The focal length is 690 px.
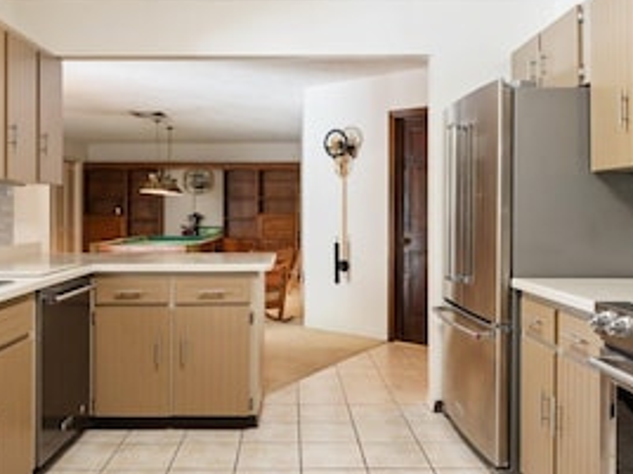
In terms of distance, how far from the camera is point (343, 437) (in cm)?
361

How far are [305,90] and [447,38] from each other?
10.1 feet

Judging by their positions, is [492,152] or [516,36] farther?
[516,36]

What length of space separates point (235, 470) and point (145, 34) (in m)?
2.45

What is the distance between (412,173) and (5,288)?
175 inches

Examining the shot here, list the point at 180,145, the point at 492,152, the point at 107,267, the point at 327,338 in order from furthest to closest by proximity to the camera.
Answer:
the point at 180,145, the point at 327,338, the point at 107,267, the point at 492,152

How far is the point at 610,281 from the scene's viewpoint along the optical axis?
2751mm

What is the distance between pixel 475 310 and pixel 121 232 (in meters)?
8.96

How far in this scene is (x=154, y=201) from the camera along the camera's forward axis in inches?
451

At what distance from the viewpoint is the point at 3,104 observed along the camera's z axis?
128 inches

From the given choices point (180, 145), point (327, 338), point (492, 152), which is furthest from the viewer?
point (180, 145)

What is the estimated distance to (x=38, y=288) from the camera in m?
2.87

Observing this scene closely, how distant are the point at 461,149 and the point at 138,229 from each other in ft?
28.8

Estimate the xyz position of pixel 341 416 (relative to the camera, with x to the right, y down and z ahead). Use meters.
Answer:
(0.13, 1.03, 4.00)

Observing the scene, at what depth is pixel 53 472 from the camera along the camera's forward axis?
305 cm

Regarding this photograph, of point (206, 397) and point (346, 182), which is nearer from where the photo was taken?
point (206, 397)

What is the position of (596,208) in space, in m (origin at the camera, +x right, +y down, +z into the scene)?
(1.17, -0.12, 2.95)

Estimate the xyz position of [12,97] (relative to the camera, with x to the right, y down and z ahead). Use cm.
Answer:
(-151, -69, 336)

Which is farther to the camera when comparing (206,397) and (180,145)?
(180,145)

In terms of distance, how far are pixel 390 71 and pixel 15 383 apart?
462cm

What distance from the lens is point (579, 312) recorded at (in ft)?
7.69

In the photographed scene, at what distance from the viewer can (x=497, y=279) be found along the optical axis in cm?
295

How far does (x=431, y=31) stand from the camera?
4034 mm
